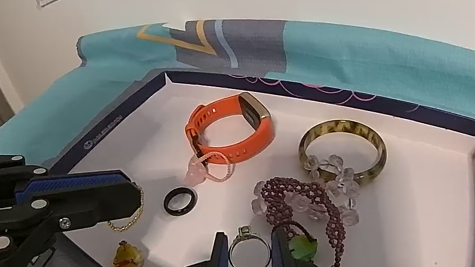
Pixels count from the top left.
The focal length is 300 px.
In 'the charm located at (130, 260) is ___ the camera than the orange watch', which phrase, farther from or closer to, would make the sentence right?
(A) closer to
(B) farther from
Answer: (A) closer to
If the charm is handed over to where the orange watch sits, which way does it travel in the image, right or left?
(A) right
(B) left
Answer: (A) right
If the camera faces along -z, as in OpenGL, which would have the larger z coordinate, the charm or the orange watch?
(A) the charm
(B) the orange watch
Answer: (A) the charm
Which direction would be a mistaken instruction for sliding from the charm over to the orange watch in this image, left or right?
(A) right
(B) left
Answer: (B) left
